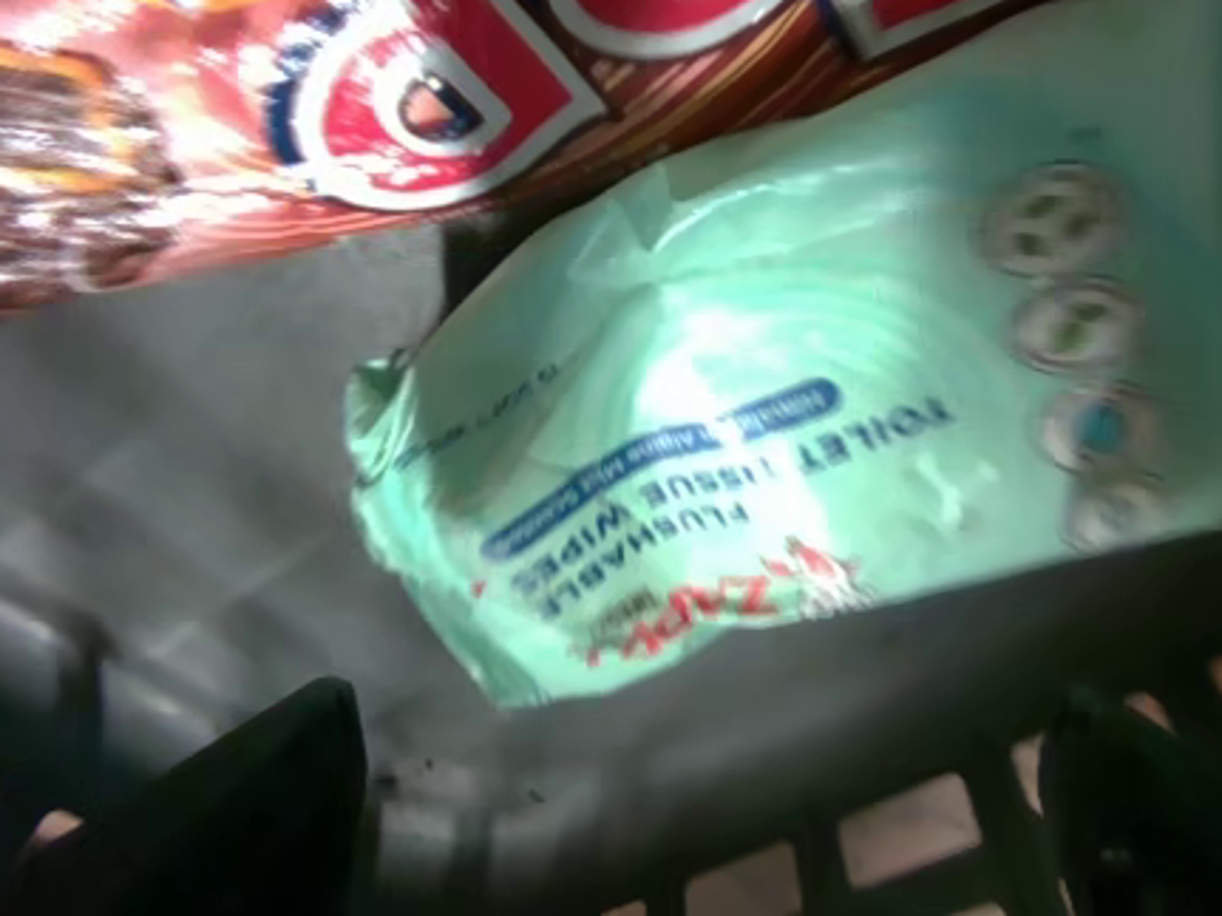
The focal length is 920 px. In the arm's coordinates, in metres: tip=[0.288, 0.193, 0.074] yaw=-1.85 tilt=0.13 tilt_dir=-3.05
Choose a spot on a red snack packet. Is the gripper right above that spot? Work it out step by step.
Red snack packet: pixel (134, 89)
Spot straight below the gripper: (682, 564)
Error right in the image ≈ -0.057 m
Error up in the image ≈ 0.056 m
Image right, in the arm's axes = (cos(yaw), sin(yaw)) = (cos(-1.85), sin(-1.85)) = (-0.276, -0.961)
Image up, in the arm's axes = (-sin(yaw), cos(yaw)) = (0.961, -0.276)
Move = error right * image right + error up * image up = -0.057 * (-0.276, -0.961) + 0.056 * (0.961, -0.276) = (0.070, 0.039) m
New position = tip + move = (0.288, 0.193) + (0.070, 0.039) = (0.358, 0.232) m
Length of the move = sqrt(0.070^2 + 0.039^2) = 0.080 m
Lined up (within 0.02 m)? 0.080 >= 0.02, so no
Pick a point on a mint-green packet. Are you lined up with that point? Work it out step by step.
Mint-green packet: pixel (914, 350)
Spot straight below the gripper: (682, 564)
Error right in the image ≈ 0.026 m
Error up in the image ≈ 0.028 m
Image right, in the arm's axes = (cos(yaw), sin(yaw)) = (cos(-1.85), sin(-1.85)) = (-0.276, -0.961)
Image up, in the arm's axes = (-sin(yaw), cos(yaw)) = (0.961, -0.276)
Move = error right * image right + error up * image up = 0.026 * (-0.276, -0.961) + 0.028 * (0.961, -0.276) = (0.020, -0.033) m
New position = tip + move = (0.288, 0.193) + (0.020, -0.033) = (0.308, 0.160) m
Length of the move = sqrt(0.020^2 + (-0.033)^2) = 0.039 m
Lined up (within 0.02 m)? 0.039 >= 0.02, so no
